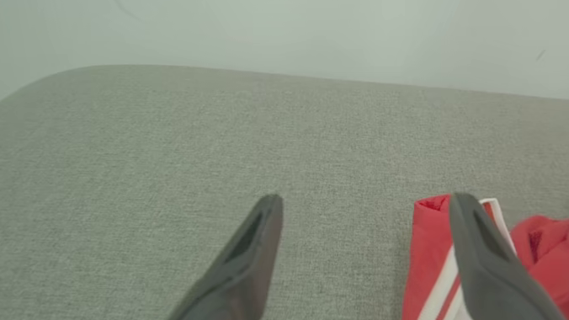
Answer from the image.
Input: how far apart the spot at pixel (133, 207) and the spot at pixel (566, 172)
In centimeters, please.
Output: 31.0 centimeters
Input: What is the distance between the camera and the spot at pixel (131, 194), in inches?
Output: 11.3 inches
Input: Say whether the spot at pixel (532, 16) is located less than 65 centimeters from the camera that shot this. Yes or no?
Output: yes
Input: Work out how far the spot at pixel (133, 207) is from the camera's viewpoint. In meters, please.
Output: 0.274 meters
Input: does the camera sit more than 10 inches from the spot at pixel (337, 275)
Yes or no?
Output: no
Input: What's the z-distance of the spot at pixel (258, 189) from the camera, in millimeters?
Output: 276 millimeters
